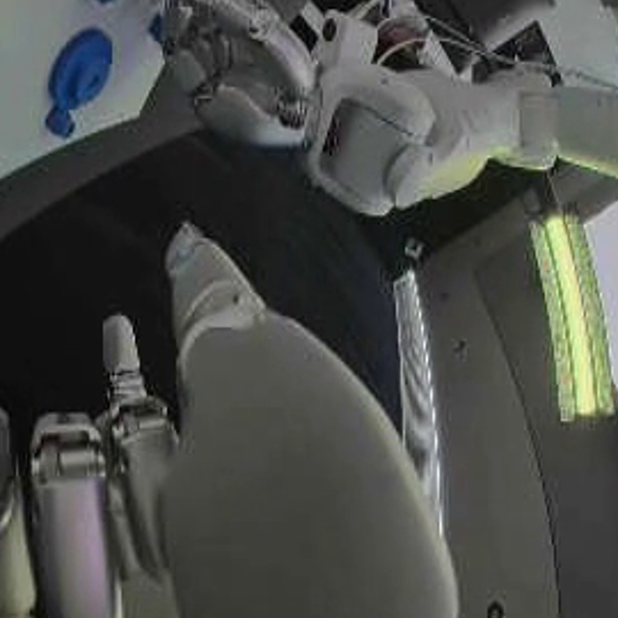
what depth is pixel x=420, y=220 at
1: 1852 centimeters
2: 1008 centimeters
3: 298 centimeters
4: 548 centimeters
3
how far apart pixel x=145, y=94 and pixel x=30, y=191
1: 17 centimeters
2: 36 centimeters
1
In this photo, does pixel x=145, y=94 lie less than 20 centimeters from the point the shot was taken from?
1: Yes
2: No
2
Measure how far pixel x=420, y=220 and pixel x=90, y=131 are from each other.
1: 306 centimeters
2: 188 centimeters
1
Estimate how far pixel x=186, y=122 lies from pixel x=30, y=76 in the physical scene.
1: 94 centimeters
2: 43 centimeters
3: 20 centimeters
4: 9 centimeters
2
What depth does the camera see pixel x=42, y=163 at?
1: 42 centimeters
2: 81 centimeters
3: 12 centimeters
4: 22 centimeters
4
Tell me the distance from the viewpoint to pixel x=186, y=122.
1: 54 centimeters
2: 33 centimeters
1
